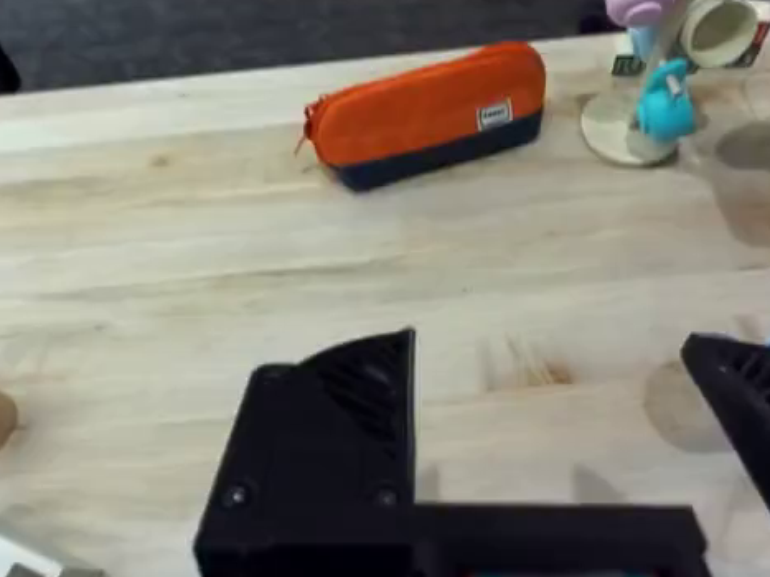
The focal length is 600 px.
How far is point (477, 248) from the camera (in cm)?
56.3
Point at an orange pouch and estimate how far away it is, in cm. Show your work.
Position in the image: (427, 119)
Opposite edges: (316, 151), (544, 84)
Span in pixels = √((544 - 316)² + (151 - 84)²) = 238 px
True span ≈ 22.9 cm
Depth = focal length × true span / span in pixels = 600 × 22.9 / 238 = 57.7 cm
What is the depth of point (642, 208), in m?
0.572
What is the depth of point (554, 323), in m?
0.522
